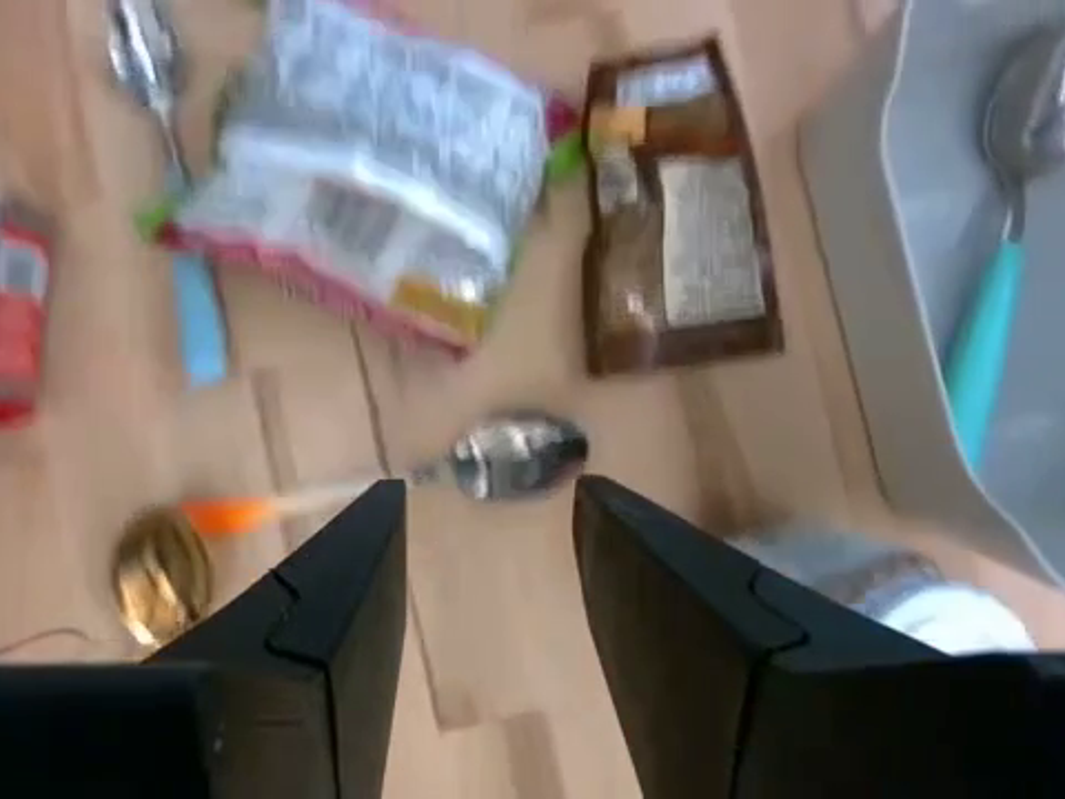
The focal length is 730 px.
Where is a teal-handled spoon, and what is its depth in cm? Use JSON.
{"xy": [1003, 223], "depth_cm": 28.1}
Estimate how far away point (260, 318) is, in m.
0.29
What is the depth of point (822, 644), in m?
0.06
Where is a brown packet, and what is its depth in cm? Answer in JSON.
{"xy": [680, 211], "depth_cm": 27.2}
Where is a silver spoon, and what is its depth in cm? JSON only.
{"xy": [504, 462], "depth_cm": 27.4}
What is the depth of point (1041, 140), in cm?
26.8
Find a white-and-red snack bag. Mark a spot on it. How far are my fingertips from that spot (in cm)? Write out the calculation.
Where the fingertips would meet: at (505, 520), depth ≈ 10.9 cm
White-and-red snack bag: at (362, 165), depth ≈ 22.8 cm
Ahead = object depth - fingertip depth = 22.8 - 10.9 = 11.9 cm
Right of the fingertips ≈ -3.3 cm
Down from the fingertips ≈ -9.2 cm
Total distance = √(ahead² + right² + down²) = √(11.9² + (-3.3)² + (-9.2)²) = 15.4 cm
